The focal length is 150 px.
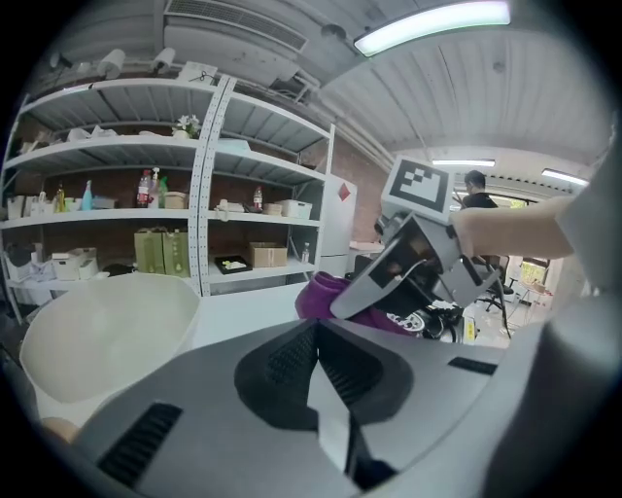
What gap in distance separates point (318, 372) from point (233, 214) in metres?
0.95

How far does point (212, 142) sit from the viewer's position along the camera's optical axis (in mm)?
679

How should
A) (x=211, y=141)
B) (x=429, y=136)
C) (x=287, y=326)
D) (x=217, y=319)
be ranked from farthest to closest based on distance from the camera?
1. (x=429, y=136)
2. (x=211, y=141)
3. (x=217, y=319)
4. (x=287, y=326)

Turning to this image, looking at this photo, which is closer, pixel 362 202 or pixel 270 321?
pixel 270 321

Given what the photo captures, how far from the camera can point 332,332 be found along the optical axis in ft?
0.29

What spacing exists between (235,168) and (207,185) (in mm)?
513

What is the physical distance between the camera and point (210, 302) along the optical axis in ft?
1.06

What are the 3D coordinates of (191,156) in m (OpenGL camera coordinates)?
(-0.857, 0.650, -0.752)

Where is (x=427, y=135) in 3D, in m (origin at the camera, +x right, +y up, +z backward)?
(2.065, 2.072, -1.891)

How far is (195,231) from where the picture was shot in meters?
0.74

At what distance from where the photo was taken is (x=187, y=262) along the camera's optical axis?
768mm

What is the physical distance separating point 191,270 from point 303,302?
95.6 cm

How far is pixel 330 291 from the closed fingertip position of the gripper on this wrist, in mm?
50

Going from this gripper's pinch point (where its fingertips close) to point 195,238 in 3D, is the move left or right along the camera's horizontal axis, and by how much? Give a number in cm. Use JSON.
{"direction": "left", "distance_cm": 72.4}

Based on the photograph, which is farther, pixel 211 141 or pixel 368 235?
pixel 368 235

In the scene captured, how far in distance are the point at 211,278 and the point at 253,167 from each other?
93.5 centimetres

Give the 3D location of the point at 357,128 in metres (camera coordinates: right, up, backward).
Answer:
(0.637, 1.782, -1.785)

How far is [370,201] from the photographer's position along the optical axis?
3038 millimetres

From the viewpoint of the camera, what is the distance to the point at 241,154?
2.661 feet

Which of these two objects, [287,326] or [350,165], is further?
[350,165]

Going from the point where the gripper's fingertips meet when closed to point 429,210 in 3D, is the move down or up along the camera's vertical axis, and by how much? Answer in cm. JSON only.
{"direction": "up", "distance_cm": 8.6}

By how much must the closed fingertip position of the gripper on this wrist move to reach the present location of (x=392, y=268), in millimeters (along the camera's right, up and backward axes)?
(64, 35, -16)

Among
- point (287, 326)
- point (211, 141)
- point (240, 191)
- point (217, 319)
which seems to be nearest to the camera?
point (287, 326)

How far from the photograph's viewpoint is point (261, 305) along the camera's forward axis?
1.184 ft

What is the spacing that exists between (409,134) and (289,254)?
9.926ft

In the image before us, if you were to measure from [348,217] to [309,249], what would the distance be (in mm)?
616

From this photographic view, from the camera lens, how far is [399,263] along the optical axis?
12.6 centimetres
